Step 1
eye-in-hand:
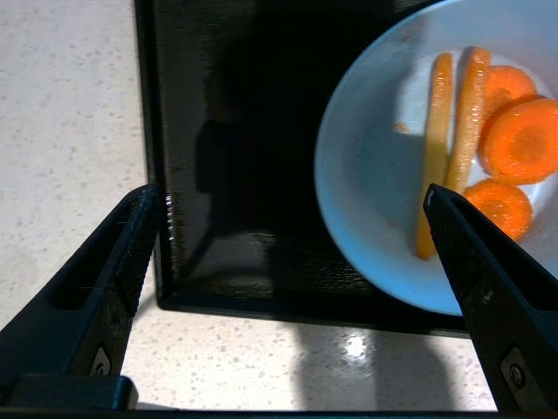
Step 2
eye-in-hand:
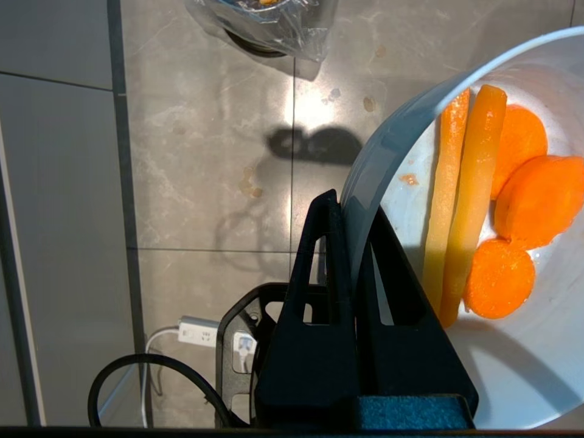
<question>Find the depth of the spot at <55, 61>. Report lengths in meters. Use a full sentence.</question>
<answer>The spot at <55, 61> is at a depth of 0.606 m.</answer>
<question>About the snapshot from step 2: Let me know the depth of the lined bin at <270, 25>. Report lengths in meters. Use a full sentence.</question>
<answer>The z-distance from the camera to the lined bin at <270, 25> is 0.578 m.</answer>
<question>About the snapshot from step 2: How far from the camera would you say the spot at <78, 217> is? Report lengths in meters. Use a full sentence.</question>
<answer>The camera sees the spot at <78, 217> at a depth of 0.683 m.</answer>
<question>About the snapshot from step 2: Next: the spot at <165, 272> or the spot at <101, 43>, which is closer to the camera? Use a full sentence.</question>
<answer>Between the spot at <101, 43> and the spot at <165, 272>, the nearer to the camera turns out to be the spot at <101, 43>.</answer>
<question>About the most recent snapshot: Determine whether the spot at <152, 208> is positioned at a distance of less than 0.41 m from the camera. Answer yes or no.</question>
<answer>no</answer>
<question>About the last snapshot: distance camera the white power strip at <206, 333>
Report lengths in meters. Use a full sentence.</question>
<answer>The z-distance from the camera to the white power strip at <206, 333> is 0.986 m.</answer>
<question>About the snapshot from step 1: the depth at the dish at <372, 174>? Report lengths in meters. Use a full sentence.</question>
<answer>The z-distance from the camera to the dish at <372, 174> is 0.196 m.</answer>
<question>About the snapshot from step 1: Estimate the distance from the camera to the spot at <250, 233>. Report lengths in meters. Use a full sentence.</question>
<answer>The distance from the camera to the spot at <250, 233> is 0.217 m.</answer>
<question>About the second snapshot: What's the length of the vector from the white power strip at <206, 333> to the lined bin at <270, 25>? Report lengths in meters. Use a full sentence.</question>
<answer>The Euclidean distance from the white power strip at <206, 333> to the lined bin at <270, 25> measures 0.721 m.</answer>
